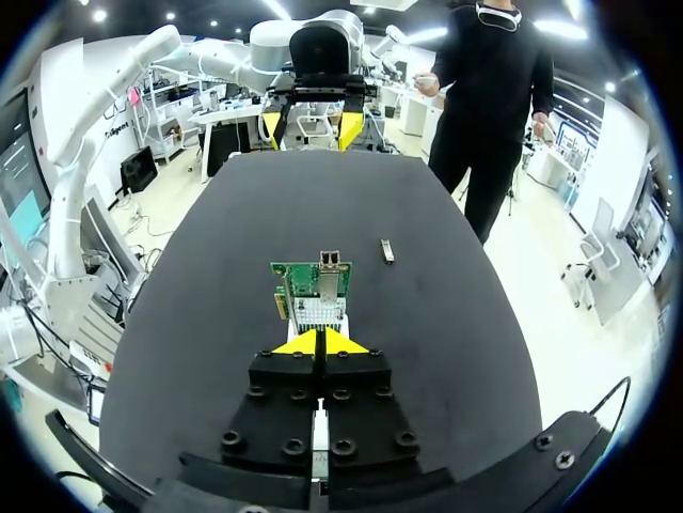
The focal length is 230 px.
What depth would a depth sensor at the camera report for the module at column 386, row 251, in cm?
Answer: 37.9 centimetres
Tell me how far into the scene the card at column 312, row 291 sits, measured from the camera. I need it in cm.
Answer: 17.7 centimetres
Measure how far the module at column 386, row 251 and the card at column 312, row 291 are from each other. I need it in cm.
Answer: 23.3 centimetres
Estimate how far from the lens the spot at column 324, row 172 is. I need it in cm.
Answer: 59.2 centimetres
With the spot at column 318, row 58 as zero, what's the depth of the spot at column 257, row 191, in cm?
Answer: 33.4 centimetres
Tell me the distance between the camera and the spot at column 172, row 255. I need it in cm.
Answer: 37.8 centimetres
